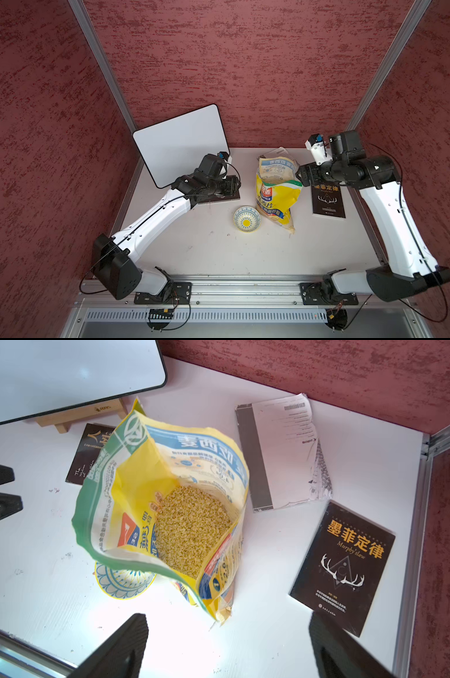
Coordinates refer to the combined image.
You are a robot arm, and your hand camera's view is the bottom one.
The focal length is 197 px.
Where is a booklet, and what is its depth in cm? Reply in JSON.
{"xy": [280, 452], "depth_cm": 46.2}
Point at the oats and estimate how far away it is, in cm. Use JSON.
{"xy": [192, 528], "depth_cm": 33.8}
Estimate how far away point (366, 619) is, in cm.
38.2
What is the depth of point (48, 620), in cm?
40.4
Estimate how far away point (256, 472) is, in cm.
45.6
